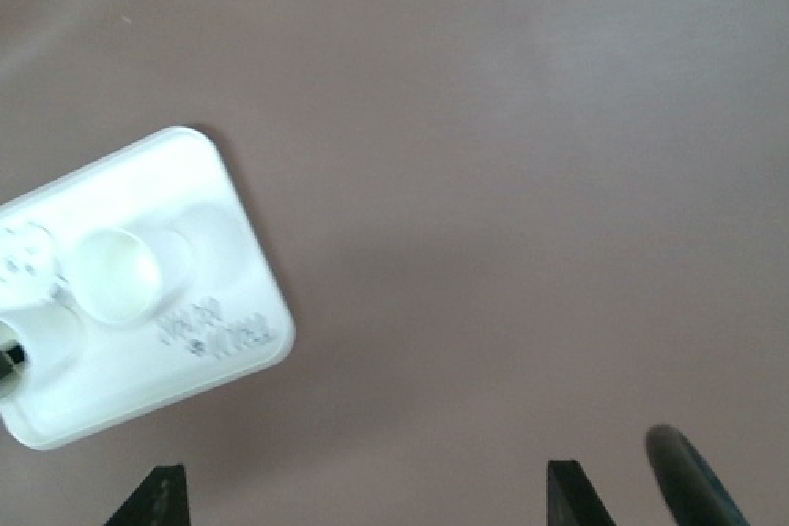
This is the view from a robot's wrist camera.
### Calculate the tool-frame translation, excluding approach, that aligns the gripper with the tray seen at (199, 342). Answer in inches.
Left 6.9 inches, down 2.7 inches

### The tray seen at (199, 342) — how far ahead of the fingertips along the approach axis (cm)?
38.4 centimetres

